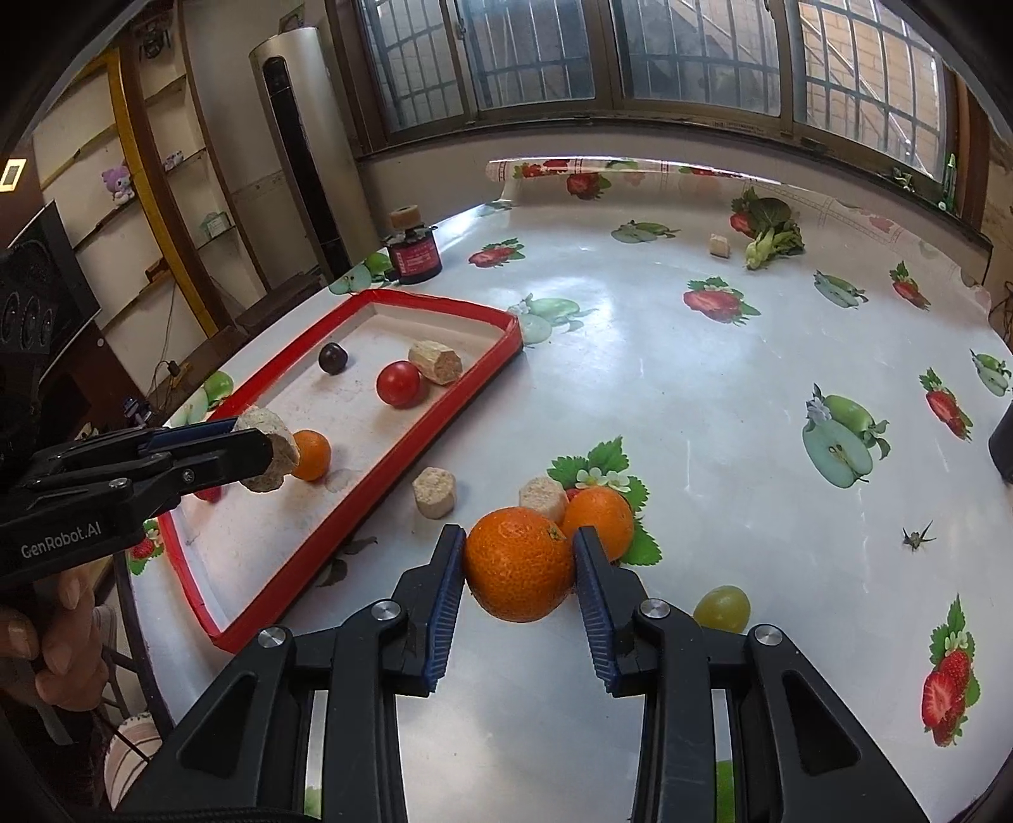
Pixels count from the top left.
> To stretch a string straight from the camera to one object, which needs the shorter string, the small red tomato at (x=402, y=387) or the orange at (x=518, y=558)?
The orange.
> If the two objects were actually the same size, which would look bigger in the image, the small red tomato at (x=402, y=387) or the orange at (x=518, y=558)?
The orange.
